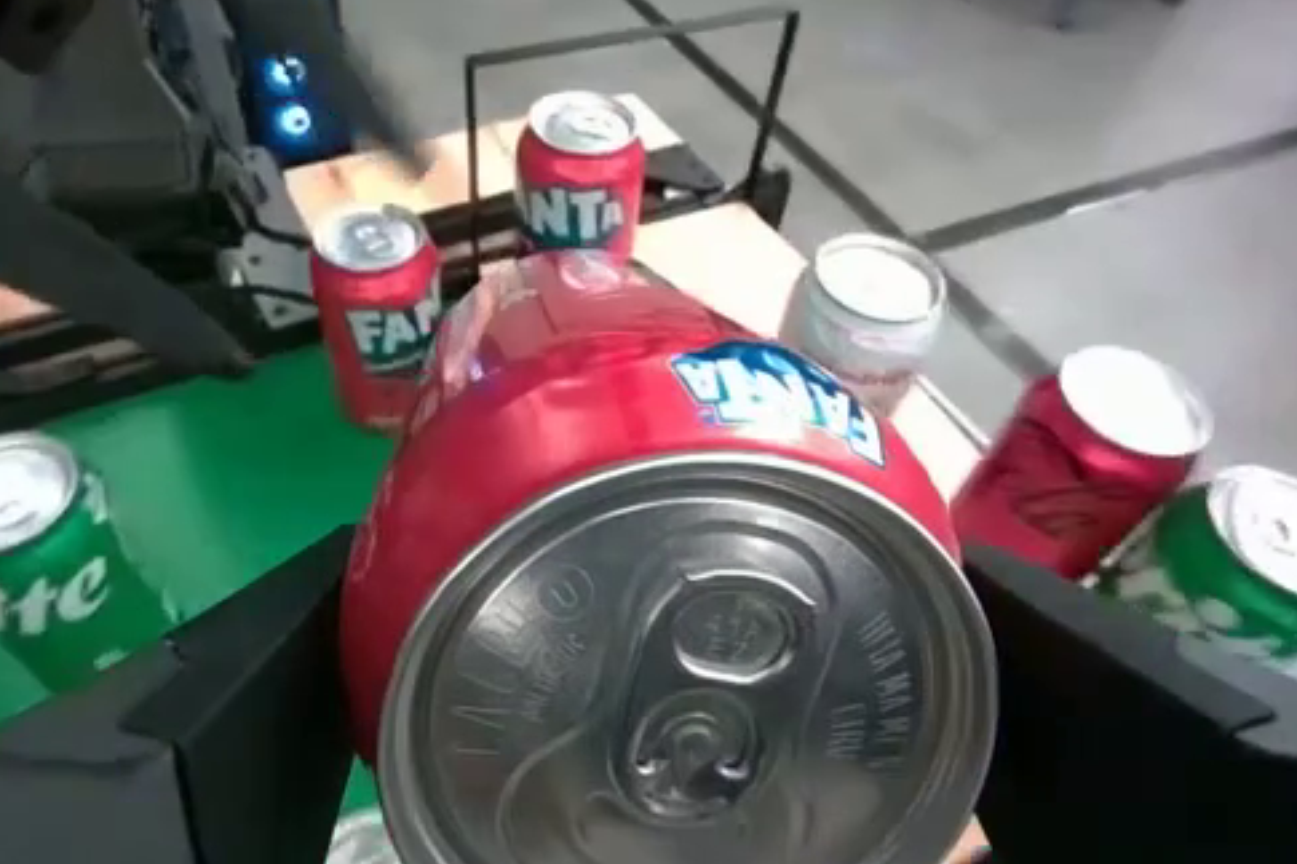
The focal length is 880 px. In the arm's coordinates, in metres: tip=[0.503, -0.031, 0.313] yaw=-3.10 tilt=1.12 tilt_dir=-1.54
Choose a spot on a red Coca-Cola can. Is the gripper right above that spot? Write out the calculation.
Red Coca-Cola can: pixel (1105, 437)
Going straight down, the gripper lands at: (665, 568)
Offset right in the picture ≈ 0.182 m
Offset up in the picture ≈ 0.150 m
Picture right, in the arm's axes = (cos(yaw), sin(yaw)) = (cos(-3.10), sin(-3.10)) = (-0.999, -0.042)
Picture up, in the arm's axes = (-sin(yaw), cos(yaw)) = (0.042, -0.999)
Move = offset right × picture right + offset up × picture up = 0.182 × (-0.999, -0.042) + 0.150 × (0.042, -0.999) = (-0.176, -0.157) m
Goal = tip + move = (0.503, -0.031) + (-0.176, -0.157) = (0.327, -0.188) m
Distance to move = √((-0.176)² + (-0.157)²) = 0.236 m
Lined up (within 0.02 m)? 0.236 ≥ 0.02, so no
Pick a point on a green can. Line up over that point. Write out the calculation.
Green can: pixel (12, 506)
Going straight down, the gripper lands at: (665, 568)
Offset right in the picture ≈ -0.217 m
Offset up in the picture ≈ 0.133 m
Picture right, in the arm's axes = (cos(yaw), sin(yaw)) = (cos(-3.10), sin(-3.10)) = (-0.999, -0.042)
Picture up, in the arm's axes = (-sin(yaw), cos(yaw)) = (0.042, -0.999)
Move = offset right × picture right + offset up × picture up = -0.217 × (-0.999, -0.042) + 0.133 × (0.042, -0.999) = (0.222, -0.124) m
Goal = tip + move = (0.503, -0.031) + (0.222, -0.124) = (0.725, -0.155) m
Distance to move = √(0.222² + (-0.124)²) = 0.254 m
Lined up before the move (within 0.02 m)? 0.254 ≥ 0.02, so no
